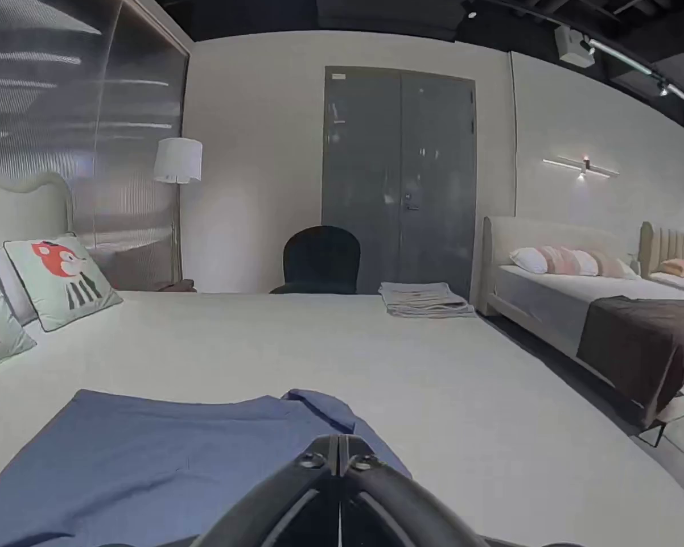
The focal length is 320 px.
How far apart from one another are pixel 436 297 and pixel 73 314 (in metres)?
1.329

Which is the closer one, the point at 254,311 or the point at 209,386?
the point at 209,386

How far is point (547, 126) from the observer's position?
2.709 m

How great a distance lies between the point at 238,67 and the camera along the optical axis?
8.593ft

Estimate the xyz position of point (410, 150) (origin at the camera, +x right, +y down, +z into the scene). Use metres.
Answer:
(0.612, -1.130, 2.787)

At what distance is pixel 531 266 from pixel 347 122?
79.57 inches

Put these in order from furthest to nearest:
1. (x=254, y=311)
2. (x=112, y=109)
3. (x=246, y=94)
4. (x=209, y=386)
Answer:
(x=246, y=94) > (x=112, y=109) > (x=254, y=311) > (x=209, y=386)

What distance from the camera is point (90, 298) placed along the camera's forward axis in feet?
3.228

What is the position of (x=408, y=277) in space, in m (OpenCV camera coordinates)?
(0.624, 0.036, 2.977)

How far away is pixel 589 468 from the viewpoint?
0.310m

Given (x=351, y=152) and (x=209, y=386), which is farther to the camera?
(x=351, y=152)

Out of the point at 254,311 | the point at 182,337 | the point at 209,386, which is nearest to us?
the point at 209,386

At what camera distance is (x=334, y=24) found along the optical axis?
2.509 m

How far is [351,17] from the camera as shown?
7.870 feet

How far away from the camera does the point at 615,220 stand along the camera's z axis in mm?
2846

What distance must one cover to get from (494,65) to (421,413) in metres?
3.509

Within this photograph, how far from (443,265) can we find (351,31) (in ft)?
8.074

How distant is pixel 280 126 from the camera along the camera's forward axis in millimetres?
2720

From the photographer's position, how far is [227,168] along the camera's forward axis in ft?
8.988

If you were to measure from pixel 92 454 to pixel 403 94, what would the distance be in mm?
3198

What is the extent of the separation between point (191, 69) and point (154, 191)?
136.9 cm

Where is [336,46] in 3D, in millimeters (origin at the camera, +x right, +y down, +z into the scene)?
(-59, -2167, 2608)

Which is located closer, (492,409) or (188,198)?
(492,409)
